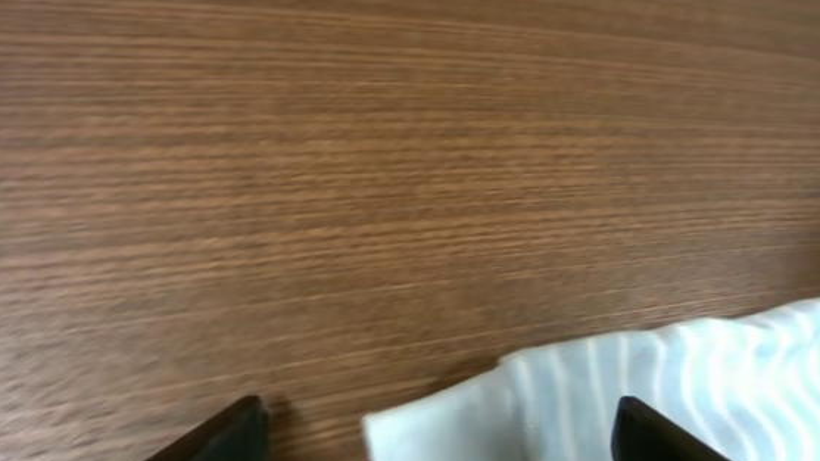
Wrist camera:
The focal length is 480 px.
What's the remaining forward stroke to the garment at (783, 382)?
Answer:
39 millimetres
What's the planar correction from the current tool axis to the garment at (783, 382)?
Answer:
right 102 millimetres; down 25 millimetres
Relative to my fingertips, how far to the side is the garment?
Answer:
right 102 millimetres
